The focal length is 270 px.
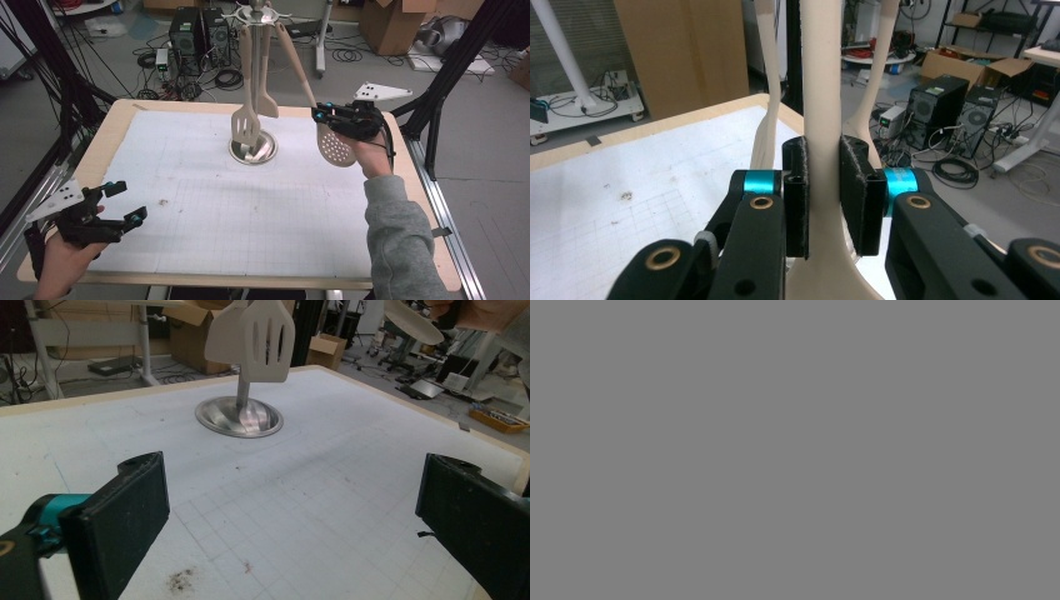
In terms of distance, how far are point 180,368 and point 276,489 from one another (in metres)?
2.299

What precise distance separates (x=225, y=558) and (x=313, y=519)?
0.106 m

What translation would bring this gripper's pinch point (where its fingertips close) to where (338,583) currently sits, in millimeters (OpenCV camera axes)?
(54, 109, 123)

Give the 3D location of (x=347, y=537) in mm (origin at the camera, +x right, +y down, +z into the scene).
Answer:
(85, 91, 281)

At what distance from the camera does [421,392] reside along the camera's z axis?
2.870m

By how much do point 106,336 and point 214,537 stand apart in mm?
1984

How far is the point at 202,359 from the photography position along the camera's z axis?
227.9 cm

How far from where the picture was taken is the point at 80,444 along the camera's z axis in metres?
0.335

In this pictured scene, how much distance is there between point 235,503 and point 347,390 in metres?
0.494

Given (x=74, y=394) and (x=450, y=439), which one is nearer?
(x=450, y=439)

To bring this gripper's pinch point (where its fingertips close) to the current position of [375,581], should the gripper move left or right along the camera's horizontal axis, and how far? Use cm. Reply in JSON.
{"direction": "right", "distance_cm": 9.0}

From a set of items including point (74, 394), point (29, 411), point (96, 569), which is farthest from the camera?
point (74, 394)

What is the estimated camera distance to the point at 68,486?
0.276 metres

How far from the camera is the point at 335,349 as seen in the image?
8.299ft

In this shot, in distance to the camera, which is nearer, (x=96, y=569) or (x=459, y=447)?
(x=96, y=569)

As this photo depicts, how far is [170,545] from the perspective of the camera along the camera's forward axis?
24.0 cm

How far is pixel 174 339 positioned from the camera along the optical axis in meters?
2.391

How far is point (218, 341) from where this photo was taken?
0.411m

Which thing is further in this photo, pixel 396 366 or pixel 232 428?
pixel 396 366

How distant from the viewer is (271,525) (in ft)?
0.912

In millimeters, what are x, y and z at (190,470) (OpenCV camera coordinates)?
(-90, 25, 329)

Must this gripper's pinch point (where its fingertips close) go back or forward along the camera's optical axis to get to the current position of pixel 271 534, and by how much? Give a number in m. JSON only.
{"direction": "forward", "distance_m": 0.155}

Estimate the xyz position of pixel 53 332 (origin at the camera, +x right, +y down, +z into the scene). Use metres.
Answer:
(-1.234, -0.680, 1.566)

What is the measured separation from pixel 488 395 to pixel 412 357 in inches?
40.60

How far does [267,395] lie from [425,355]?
389.2 centimetres

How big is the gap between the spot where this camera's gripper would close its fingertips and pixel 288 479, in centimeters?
23.5

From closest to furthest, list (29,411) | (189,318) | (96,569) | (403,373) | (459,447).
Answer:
1. (96,569)
2. (29,411)
3. (459,447)
4. (189,318)
5. (403,373)
